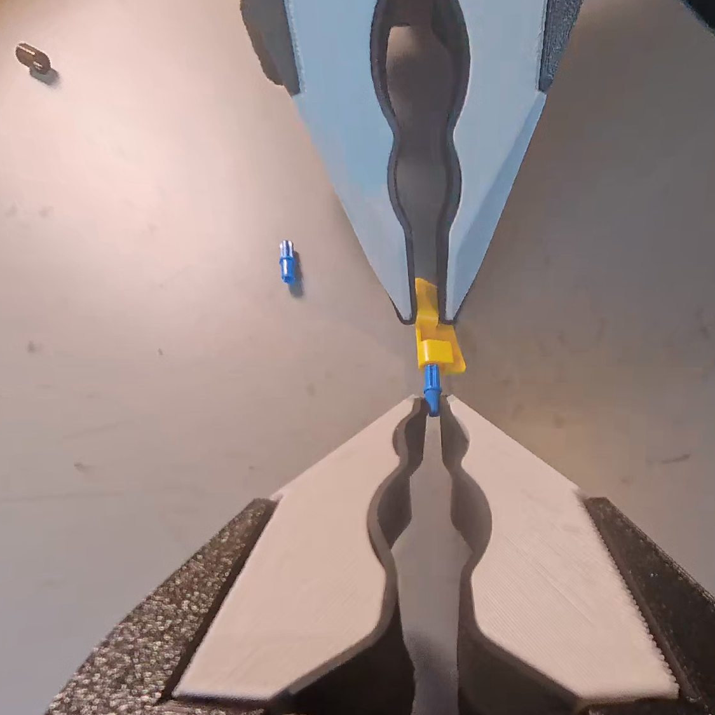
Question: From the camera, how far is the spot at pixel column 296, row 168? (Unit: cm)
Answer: 21.9 centimeters

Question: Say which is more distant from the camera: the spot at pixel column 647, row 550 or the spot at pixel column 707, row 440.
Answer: the spot at pixel column 707, row 440

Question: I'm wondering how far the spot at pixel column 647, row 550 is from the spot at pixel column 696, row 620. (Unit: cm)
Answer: 1.5 centimeters

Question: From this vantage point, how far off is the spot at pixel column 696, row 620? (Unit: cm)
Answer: 6.1 centimeters

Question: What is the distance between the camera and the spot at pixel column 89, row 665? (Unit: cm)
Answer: 7.0 centimeters

